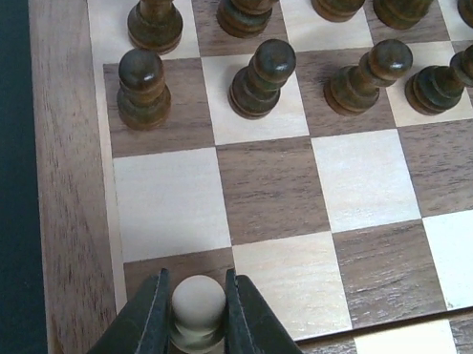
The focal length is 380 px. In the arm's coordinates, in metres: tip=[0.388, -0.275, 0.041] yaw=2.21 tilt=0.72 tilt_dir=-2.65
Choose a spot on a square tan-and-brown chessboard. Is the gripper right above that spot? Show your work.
Square tan-and-brown chessboard: at (361, 220)
Where the gripper would land: (198, 295)
Error right in the image: about 0.051 m
Error up in the image: about 0.021 m
Image right, in the arm's axes = (cos(yaw), sin(yaw)) = (cos(2.21), sin(2.21)) = (-0.597, 0.803)
Image up, in the arm's axes = (-sin(yaw), cos(yaw)) = (-0.803, -0.597)
Move = error right * image right + error up * image up = 0.051 * (-0.597, 0.803) + 0.021 * (-0.803, -0.597) = (-0.047, 0.028) m
Target = tip + move = (0.388, -0.275) + (-0.047, 0.028) = (0.341, -0.247) m
Distance to move = sqrt((-0.047)^2 + 0.028^2) = 0.055 m
Lined up (within 0.02 m)? 0.055 >= 0.02, so no
